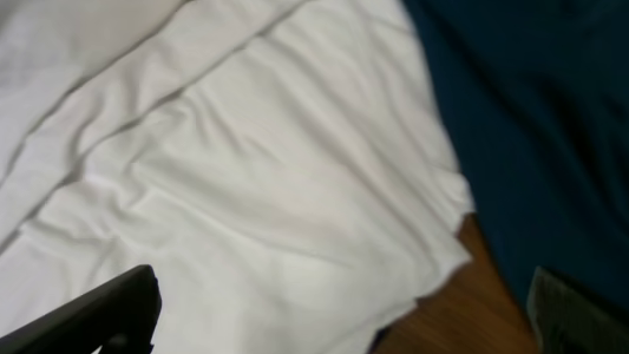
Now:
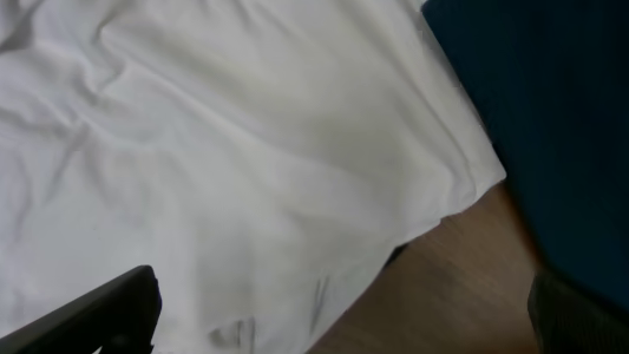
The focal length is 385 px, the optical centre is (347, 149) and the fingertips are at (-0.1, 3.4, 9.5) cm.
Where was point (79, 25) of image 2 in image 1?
[116, 162]
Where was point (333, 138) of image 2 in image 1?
[312, 235]
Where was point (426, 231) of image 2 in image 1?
[404, 314]
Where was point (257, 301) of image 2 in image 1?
out of view
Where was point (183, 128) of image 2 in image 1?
[190, 233]
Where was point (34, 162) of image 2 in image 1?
[76, 268]
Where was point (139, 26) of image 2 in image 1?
[159, 159]
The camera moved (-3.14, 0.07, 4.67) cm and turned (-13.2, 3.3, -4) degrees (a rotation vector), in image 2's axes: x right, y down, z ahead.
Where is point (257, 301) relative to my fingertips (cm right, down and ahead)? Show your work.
Same point in image 1: out of view, so can't triangulate
Depth by eye ≈ 20.6 cm
Right of the camera = (x - centre x) * depth / focal length = (257 - 347) * 20.6 / 385 = -4.8 cm
Down from the camera = (y - centre y) * depth / focal length = (301 - 149) * 20.6 / 385 = 8.1 cm
Offset = (right, down, depth) - fingertips = (-4.8, 8.1, 20.6) - (-0.1, 3.4, 9.5) = (-4.7, 4.7, 11.1) cm
If I closed now, would that point be between the fingertips? no
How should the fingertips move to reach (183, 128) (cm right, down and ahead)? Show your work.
Same point in image 1: (190, 233)
Lens distortion: small
Corrected for the turn = (190, 233) rotated by (13.2, -3.3, 4) degrees = (164, 132)
Shift in x = 164 - 183 = -19 px
Pixels from centre = 164 - 347 = -183 px
Depth = (focal length * move right - pixels from centre * move ahead) / shift = (385 * (-3.14) - (-183) * 4.67) / (-19) = (-1208.9 - (-854.61)) / (-19) = -354.29 / (-19) = 18.6 cm
Right of the camera = (x - centre x) * depth / focal length = (183 - 347) * 18.6 / 385 = -7.9 cm
Down from the camera = (y - centre y) * depth / focal length = (128 - 149) * 18.6 / 385 = -1.0 cm
Offset = (right, down, depth) - fingertips = (-7.9, -1.0, 18.6) - (-0.1, 3.4, 9.5) = (-7.8, -4.4, 9.1) cm
If I closed now, would that point be between the fingertips? no
